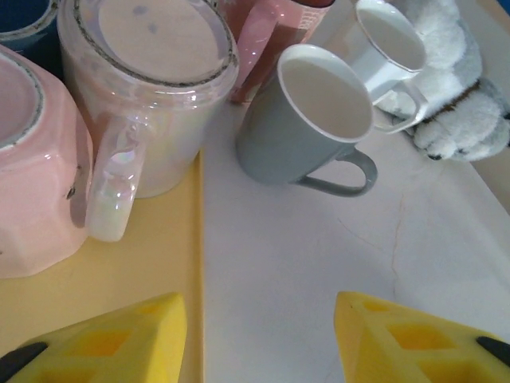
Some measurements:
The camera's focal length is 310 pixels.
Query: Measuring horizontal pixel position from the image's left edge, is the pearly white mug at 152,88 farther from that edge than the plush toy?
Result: No.
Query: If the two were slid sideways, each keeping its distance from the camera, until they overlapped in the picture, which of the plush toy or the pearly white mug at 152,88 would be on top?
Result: The pearly white mug.
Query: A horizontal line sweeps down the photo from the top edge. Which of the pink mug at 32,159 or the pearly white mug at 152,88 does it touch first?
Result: The pearly white mug.
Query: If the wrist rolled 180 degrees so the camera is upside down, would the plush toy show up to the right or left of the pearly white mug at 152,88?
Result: Left.
